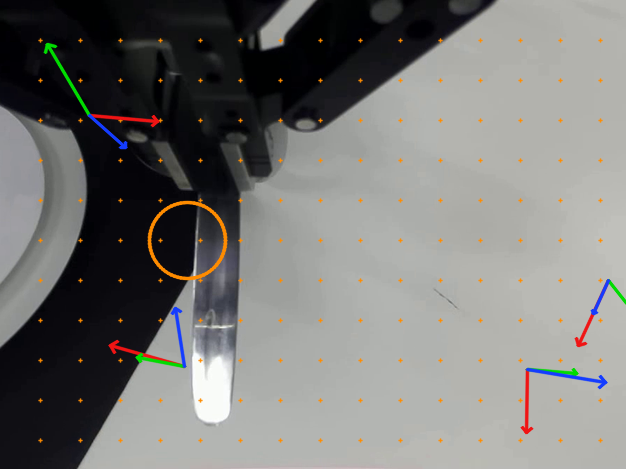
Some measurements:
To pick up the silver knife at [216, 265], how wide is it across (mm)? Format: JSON {"answer_mm": 15}
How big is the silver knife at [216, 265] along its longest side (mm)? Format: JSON {"answer_mm": 77}
